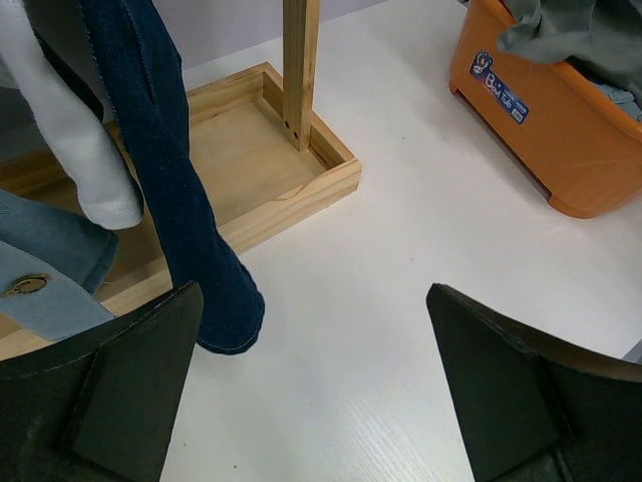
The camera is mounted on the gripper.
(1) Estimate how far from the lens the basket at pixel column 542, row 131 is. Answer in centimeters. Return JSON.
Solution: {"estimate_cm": 50.5}
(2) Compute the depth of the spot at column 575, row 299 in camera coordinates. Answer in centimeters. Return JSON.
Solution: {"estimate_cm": 47.9}
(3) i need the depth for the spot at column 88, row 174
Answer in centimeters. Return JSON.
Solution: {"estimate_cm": 19.0}
